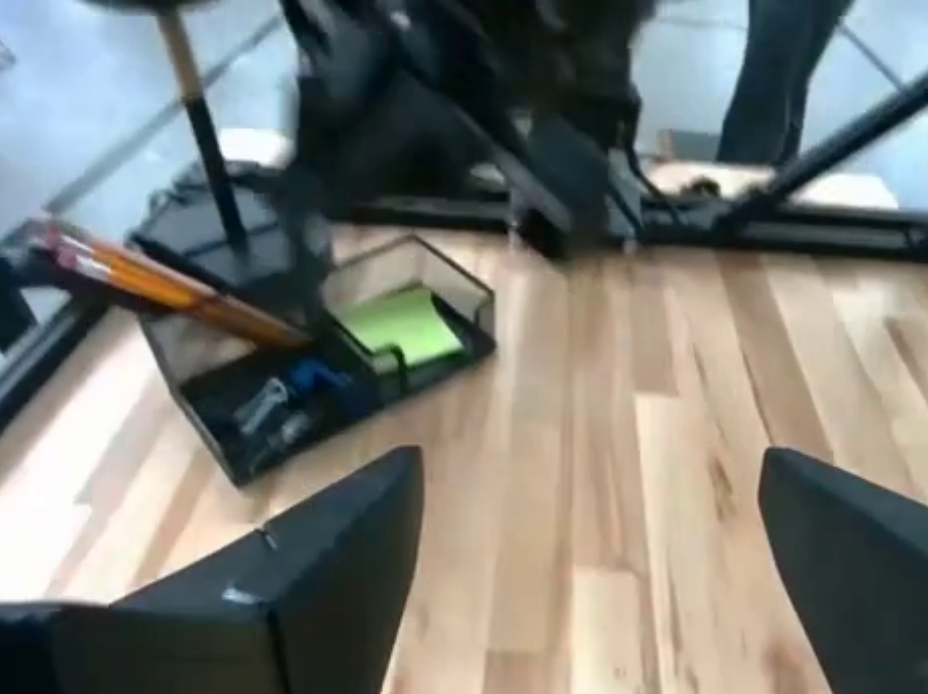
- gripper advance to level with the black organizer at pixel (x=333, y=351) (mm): 322
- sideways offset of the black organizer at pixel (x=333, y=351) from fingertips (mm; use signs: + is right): -157
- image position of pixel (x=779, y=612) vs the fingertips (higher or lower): lower
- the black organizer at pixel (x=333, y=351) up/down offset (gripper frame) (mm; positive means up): -85
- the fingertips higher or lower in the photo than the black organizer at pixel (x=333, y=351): lower
